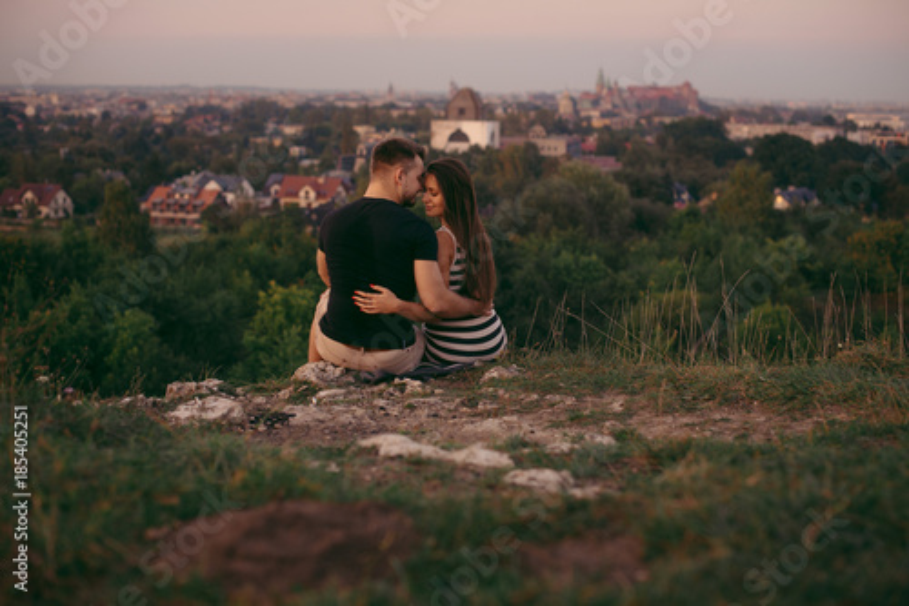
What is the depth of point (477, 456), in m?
3.214
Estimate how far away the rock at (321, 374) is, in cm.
500.4
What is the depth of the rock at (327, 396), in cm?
464.6
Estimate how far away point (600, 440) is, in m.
3.643
